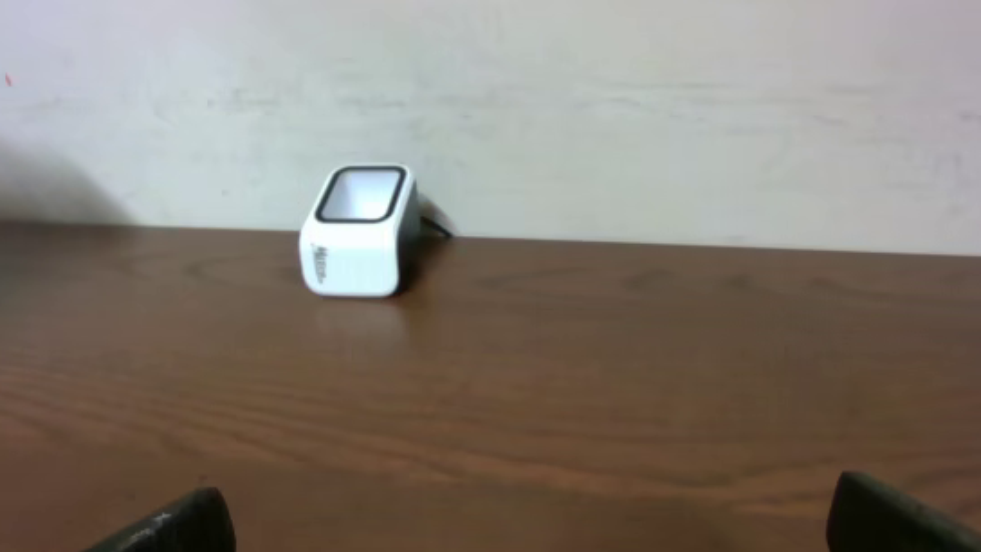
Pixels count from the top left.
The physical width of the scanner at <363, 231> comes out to 10.4 cm.
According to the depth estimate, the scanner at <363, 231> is 49.1 cm from the camera.
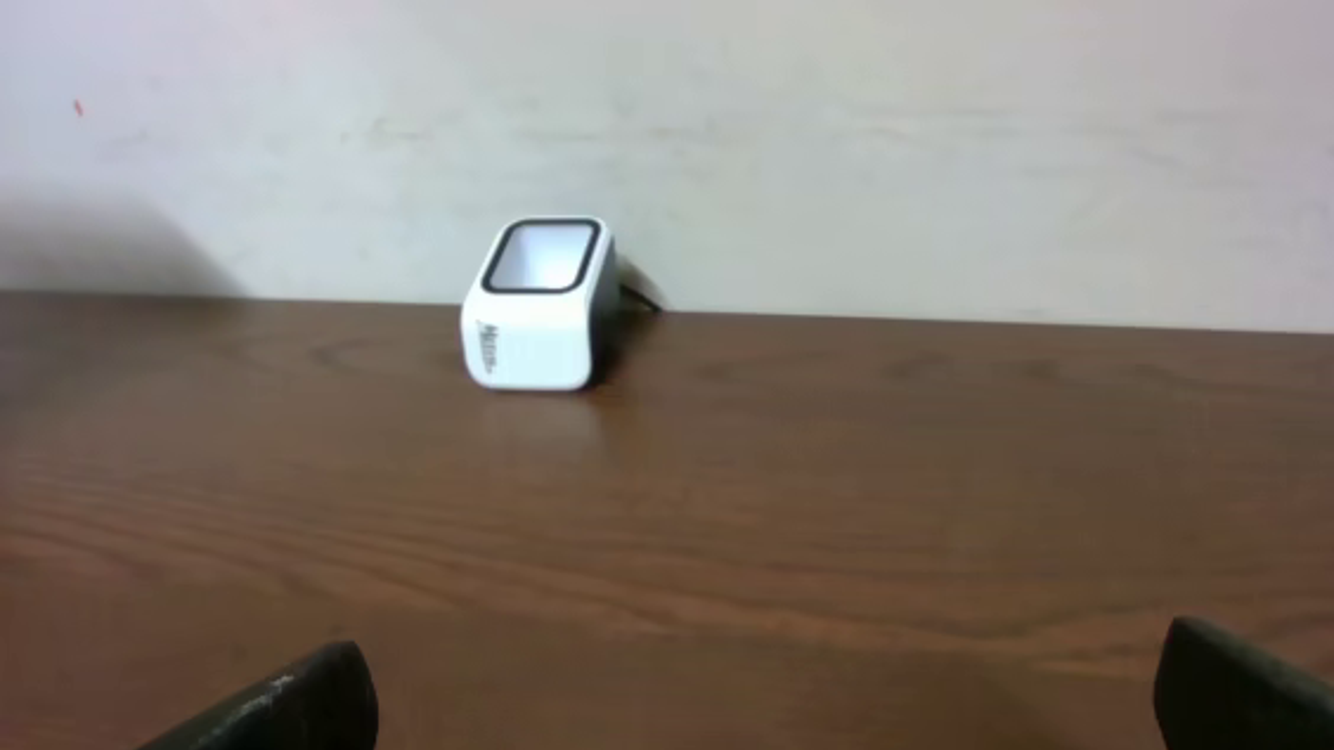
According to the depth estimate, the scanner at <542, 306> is 49.1 cm from the camera.
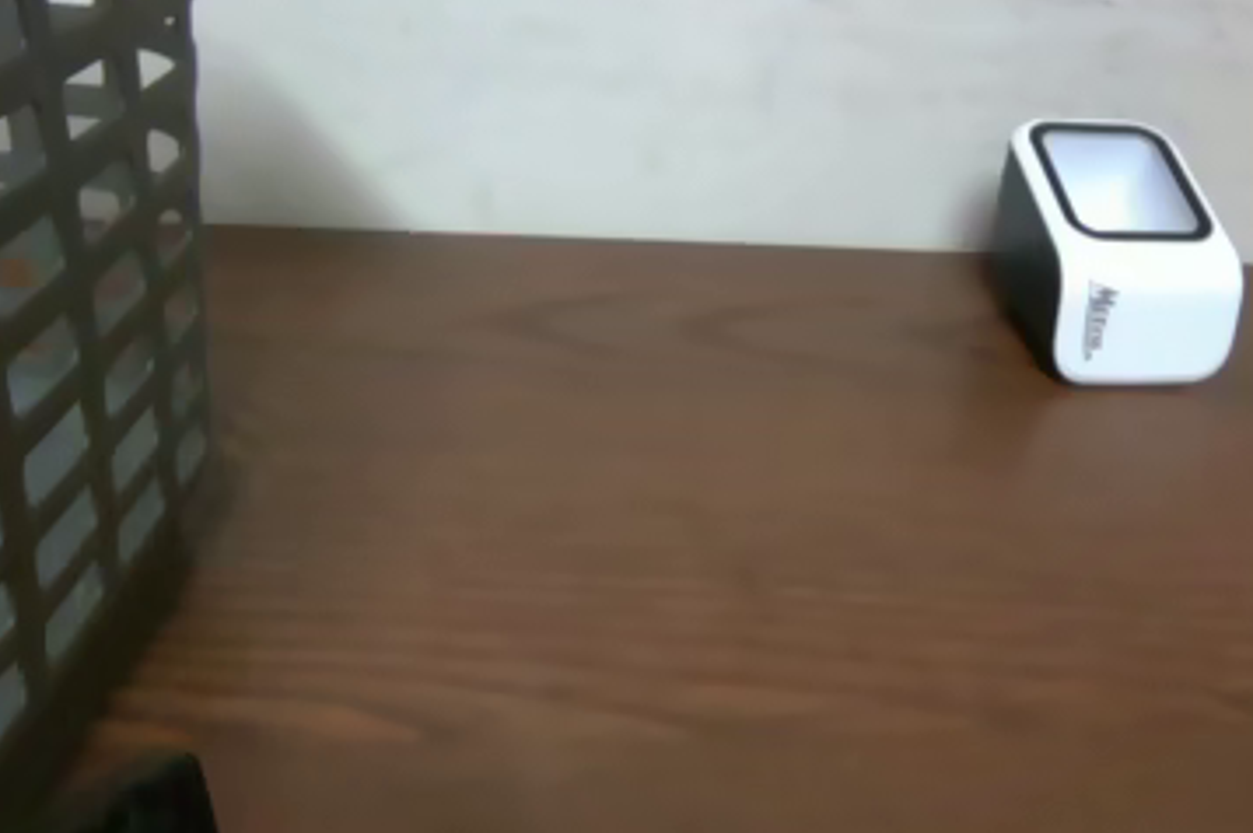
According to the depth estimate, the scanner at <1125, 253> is 49.3 cm from the camera.
